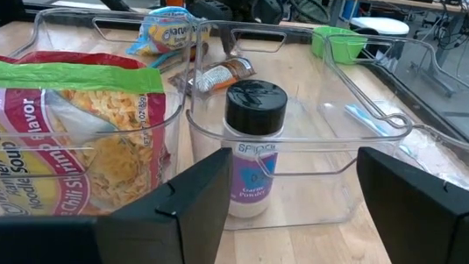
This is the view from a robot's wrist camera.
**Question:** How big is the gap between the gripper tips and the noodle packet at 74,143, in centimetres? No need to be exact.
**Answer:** Approx. 13 centimetres.

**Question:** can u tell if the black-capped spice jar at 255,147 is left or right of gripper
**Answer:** Left.

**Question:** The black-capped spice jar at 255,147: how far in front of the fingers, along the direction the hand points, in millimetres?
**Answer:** Approx. 80 millimetres.

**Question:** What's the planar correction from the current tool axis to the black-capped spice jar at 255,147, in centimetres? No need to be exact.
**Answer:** Left 2 centimetres and down 4 centimetres.

